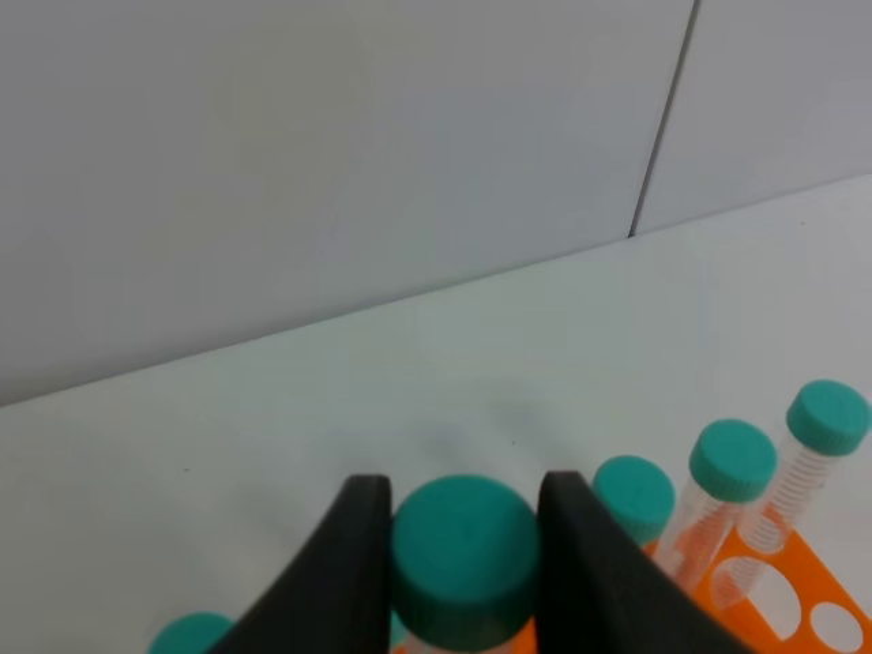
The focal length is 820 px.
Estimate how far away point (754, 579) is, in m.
0.29
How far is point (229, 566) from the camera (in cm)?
31.8
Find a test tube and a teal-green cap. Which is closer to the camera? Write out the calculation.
Test tube: at (733, 459), depth ~ 22.1 cm
Teal-green cap: at (465, 537), depth ~ 10.5 cm
Compare the depths: 10.5 < 22.1
Closer to the camera: teal-green cap
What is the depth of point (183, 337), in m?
0.39
